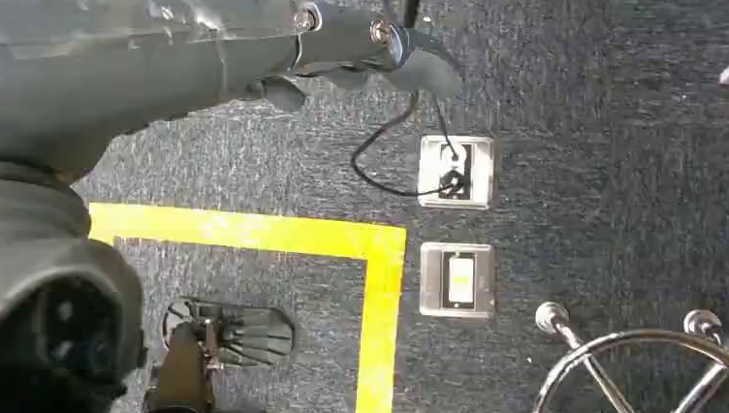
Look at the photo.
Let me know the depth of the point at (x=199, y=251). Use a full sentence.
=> The point at (x=199, y=251) appears at a camera distance of 0.755 m.
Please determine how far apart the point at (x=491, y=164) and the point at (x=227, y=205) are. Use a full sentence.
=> The point at (x=227, y=205) lies at a distance from the point at (x=491, y=164) of about 0.462 m.
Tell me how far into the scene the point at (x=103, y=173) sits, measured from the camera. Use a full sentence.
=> The z-distance from the camera to the point at (x=103, y=173) is 0.784 m.
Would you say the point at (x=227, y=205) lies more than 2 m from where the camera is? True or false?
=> False.
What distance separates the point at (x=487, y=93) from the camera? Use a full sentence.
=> In this image, the depth of the point at (x=487, y=93) is roughly 0.686 m.
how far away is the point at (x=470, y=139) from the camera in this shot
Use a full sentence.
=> Along the camera's viewing axis, the point at (x=470, y=139) is 0.687 m out.
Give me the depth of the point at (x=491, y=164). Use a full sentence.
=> The distance between the lens and the point at (x=491, y=164) is 0.683 m.
